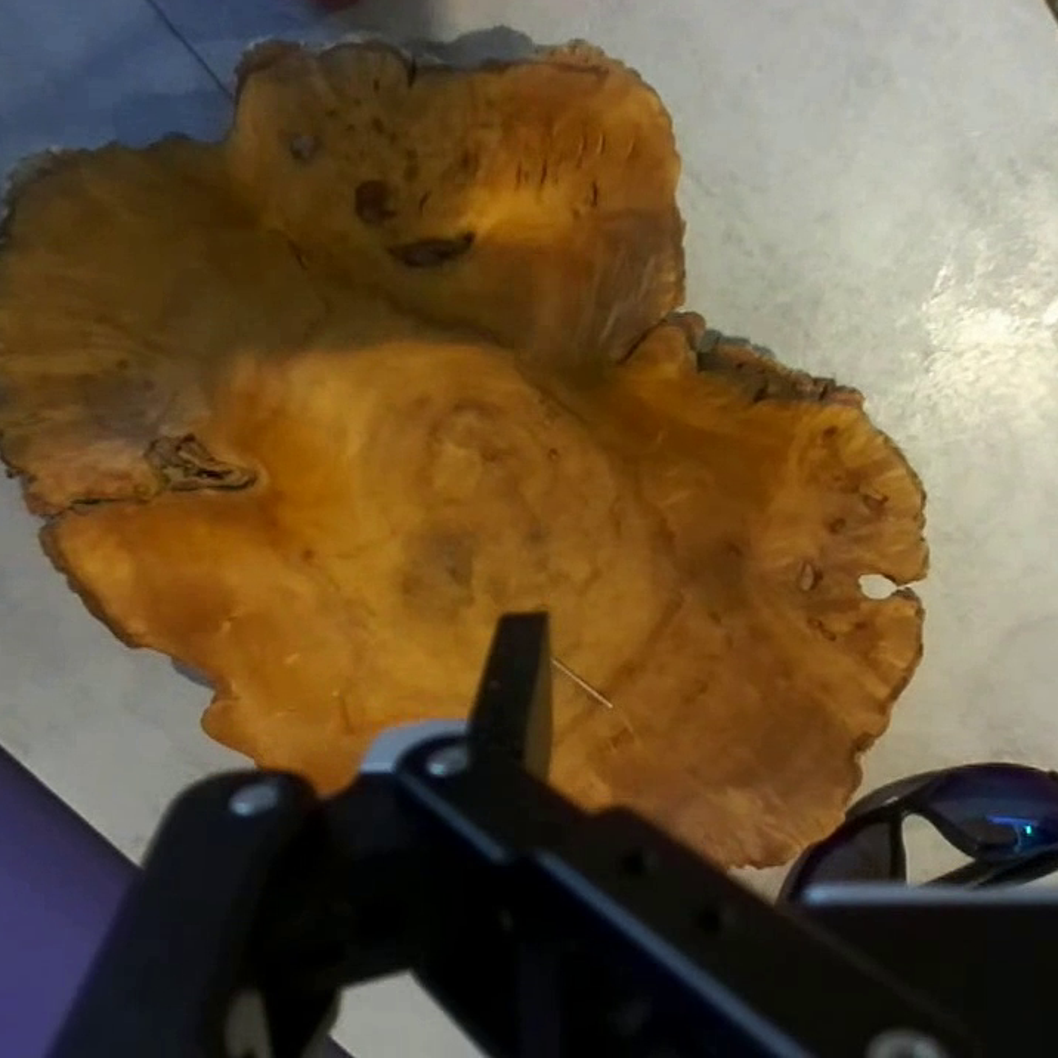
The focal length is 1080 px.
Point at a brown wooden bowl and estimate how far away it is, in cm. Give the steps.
Location: (424, 482)
Edges: (183, 667), (696, 315)
Size in pixels = sqrt((696 - 183)^2 + (667 - 315)^2) = 622 px
Actual size: about 19.7 cm
Distance from the camera = focal length * actual size / size in pixels = 1080 * 19.7 / 622 = 34.2 cm
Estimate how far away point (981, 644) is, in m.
0.412
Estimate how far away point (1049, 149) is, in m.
0.357
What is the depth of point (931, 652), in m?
0.411
